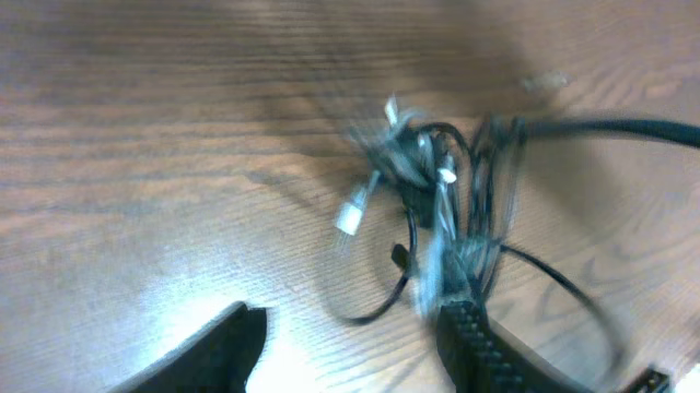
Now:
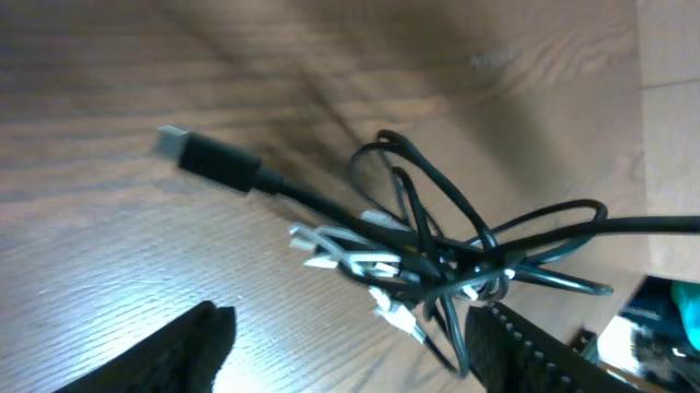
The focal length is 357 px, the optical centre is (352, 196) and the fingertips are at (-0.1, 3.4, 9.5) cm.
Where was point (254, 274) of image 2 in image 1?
[316, 257]
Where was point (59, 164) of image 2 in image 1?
[185, 155]
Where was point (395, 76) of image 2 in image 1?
[442, 96]
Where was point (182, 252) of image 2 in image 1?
[261, 231]
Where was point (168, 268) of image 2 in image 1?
[251, 242]
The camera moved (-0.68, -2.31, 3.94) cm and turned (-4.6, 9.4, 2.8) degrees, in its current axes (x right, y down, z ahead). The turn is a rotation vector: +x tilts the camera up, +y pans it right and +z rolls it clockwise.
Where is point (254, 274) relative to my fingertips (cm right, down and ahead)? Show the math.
Match in image 1: (316, 257)
Lens distortion: small
Without the rotation = (316, 257) rotated by (4.6, -9.4, -2.8) degrees = (258, 232)
Shift in y = 232 - 274 = -42 px
Pixels from centre = 232 - 196 = 36 px
Depth = (focal length * move down - pixels from centre * move ahead) / shift = (357 * (-2.31) - 36 * 3.94) / (-42) = (-824.67 - 141.84) / (-42) = -966.51 / (-42) = 23.0 cm
Right of the camera = (x - centre x) * depth / focal length = (254 - 352) * 23.0 / 357 = -6.3 cm
Down from the camera = (y - centre y) * depth / focal length = (274 - 196) * 23.0 / 357 = 5.0 cm
From the fingertips = (right, down, depth) - fingertips = (-6.3, 5.0, 23.0) - (-0.1, 3.4, 9.5) = (-6.2, 1.6, 13.5) cm
Is that point where the fingertips would close? no
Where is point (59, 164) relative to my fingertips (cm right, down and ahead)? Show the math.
Match in image 1: (185, 155)
Lens distortion: small
Without the rotation = (185, 155) rotated by (4.6, -9.4, -2.8) degrees = (101, 131)
Shift in x = 101 - 59 = 42 px
Pixels from centre = 101 - 352 = -251 px
Depth = (focal length * move right - pixels from centre * move ahead) / shift = (357 * (-0.68) - (-251) * 3.94) / 42 = (-242.76 - (-988.94)) / 42 = 746.18 / 42 = 17.8 cm
Right of the camera: about -14.9 cm
Down from the camera: about -1.7 cm
From the fingertips = (right, down, depth) - fingertips = (-14.9, -1.7, 17.8) - (-0.1, 3.4, 9.5) = (-14.8, -5.1, 8.3) cm
Is that point where the fingertips would close? no
